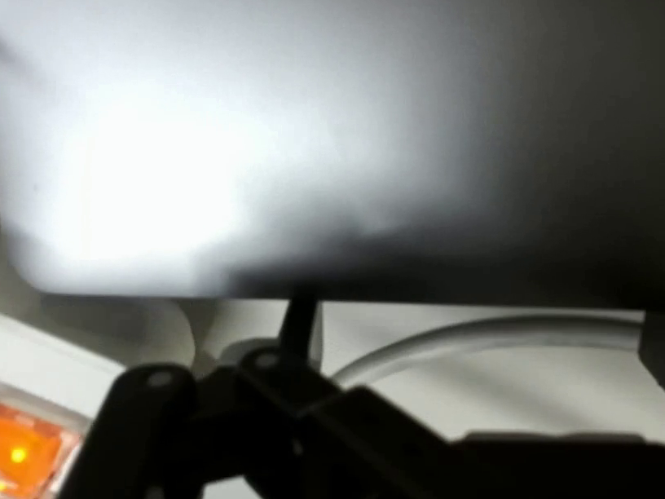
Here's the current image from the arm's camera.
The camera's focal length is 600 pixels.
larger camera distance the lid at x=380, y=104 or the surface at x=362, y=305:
surface at x=362, y=305
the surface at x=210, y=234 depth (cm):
14.1
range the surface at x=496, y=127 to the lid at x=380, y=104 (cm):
2.5
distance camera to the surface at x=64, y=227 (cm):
14.4
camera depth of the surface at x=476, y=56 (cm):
11.7
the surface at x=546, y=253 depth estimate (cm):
13.3
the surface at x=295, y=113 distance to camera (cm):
12.6
